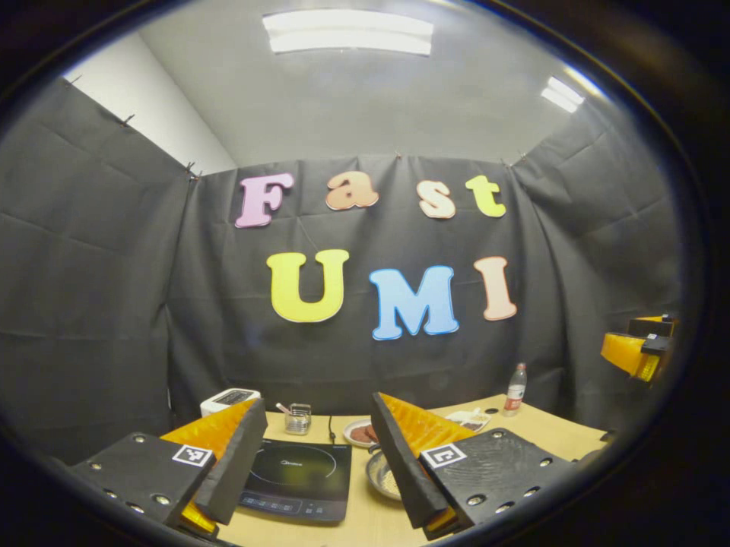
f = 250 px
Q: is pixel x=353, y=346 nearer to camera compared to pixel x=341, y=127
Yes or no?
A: Yes.
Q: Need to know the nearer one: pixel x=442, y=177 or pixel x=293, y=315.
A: pixel x=293, y=315
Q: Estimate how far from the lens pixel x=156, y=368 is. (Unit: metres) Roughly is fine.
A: 0.71
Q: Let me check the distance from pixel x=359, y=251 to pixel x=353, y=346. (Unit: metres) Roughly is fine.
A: 0.48
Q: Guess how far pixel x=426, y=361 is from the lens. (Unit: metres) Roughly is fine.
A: 0.99
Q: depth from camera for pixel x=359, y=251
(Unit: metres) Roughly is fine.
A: 1.11
